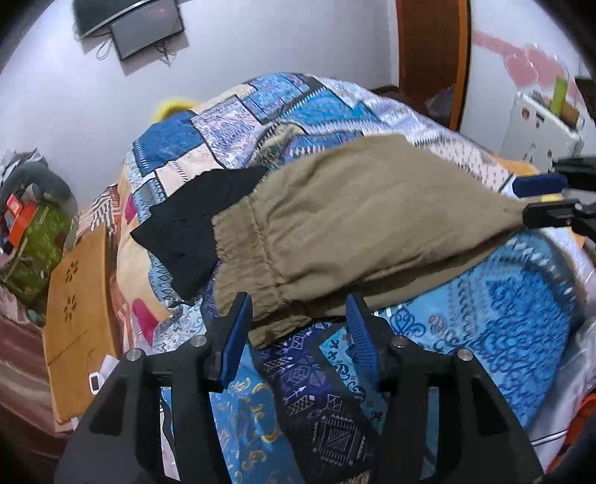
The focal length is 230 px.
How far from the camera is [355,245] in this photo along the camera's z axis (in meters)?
0.146

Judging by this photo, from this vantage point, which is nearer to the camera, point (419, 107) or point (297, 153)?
point (297, 153)

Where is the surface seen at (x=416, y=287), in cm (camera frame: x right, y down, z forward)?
(8.1, 3.3, 14.1)

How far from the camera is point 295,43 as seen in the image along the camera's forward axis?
119.9 cm

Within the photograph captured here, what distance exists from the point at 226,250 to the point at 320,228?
0.099 meters

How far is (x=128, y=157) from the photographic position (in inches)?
21.47

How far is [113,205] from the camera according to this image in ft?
2.081

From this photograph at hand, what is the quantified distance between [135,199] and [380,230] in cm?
57.0

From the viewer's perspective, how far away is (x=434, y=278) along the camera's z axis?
140mm

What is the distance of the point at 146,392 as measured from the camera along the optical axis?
4.9cm

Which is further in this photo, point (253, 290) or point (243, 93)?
point (243, 93)

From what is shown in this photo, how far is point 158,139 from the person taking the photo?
54.7cm

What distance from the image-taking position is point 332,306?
5.98 inches

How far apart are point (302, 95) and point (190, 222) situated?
501 millimetres

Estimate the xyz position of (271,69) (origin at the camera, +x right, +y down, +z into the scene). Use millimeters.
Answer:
(-194, -1191, 1269)

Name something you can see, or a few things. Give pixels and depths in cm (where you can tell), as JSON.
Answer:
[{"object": "black garment", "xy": [194, 227], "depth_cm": 39.9}, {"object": "wooden lap table", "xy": [78, 309]}, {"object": "wall screen", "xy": [145, 26]}, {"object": "patchwork bedspread", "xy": [268, 111], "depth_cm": 61.2}]

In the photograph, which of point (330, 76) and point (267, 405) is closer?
point (267, 405)

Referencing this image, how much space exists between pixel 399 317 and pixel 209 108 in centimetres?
76.1
